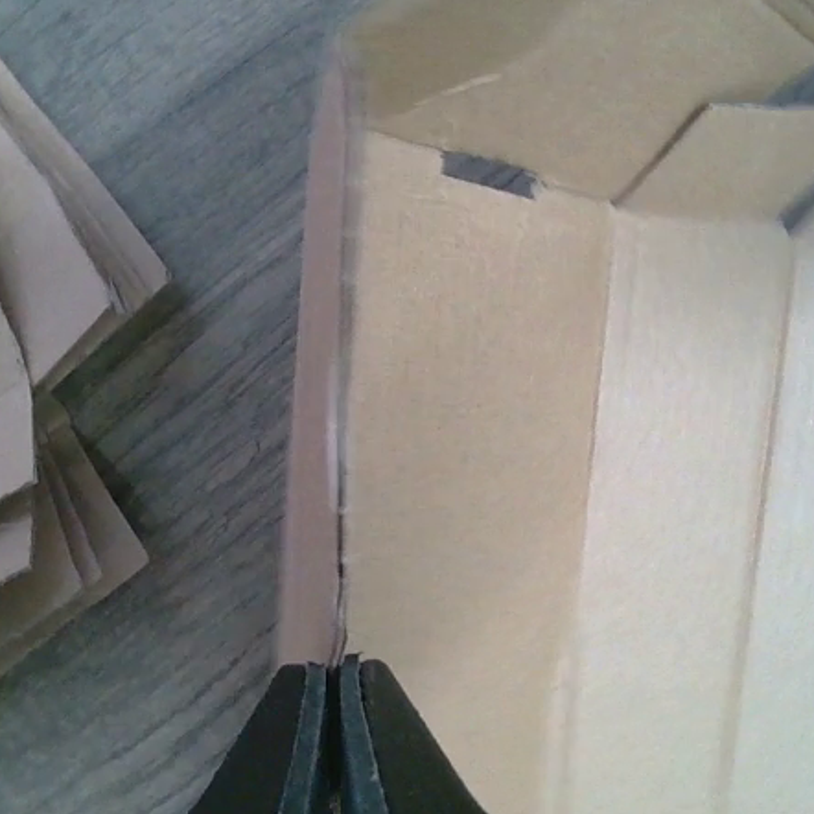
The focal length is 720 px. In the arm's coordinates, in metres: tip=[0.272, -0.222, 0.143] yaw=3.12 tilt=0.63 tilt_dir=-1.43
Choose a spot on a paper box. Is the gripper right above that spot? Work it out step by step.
Paper box: at (603, 448)
Where the gripper would land: (383, 631)
Offset right in the picture ≈ 0.064 m
Offset up in the picture ≈ 0.051 m
Picture right, in the arm's axes = (cos(yaw), sin(yaw)) = (cos(3.12), sin(3.12)) = (-1.000, 0.022)
Picture up, in the arm's axes = (-sin(yaw), cos(yaw)) = (-0.022, -1.000)
Move = offset right × picture right + offset up × picture up = 0.064 × (-1.000, 0.022) + 0.051 × (-0.022, -1.000) = (-0.065, -0.050) m
Target = tip + move = (0.272, -0.222) + (-0.065, -0.050) = (0.207, -0.272) m
Length of the move = √((-0.065)² + (-0.050)²) = 0.082 m
Lined up (within 0.02 m)? 0.082 ≥ 0.02, so no
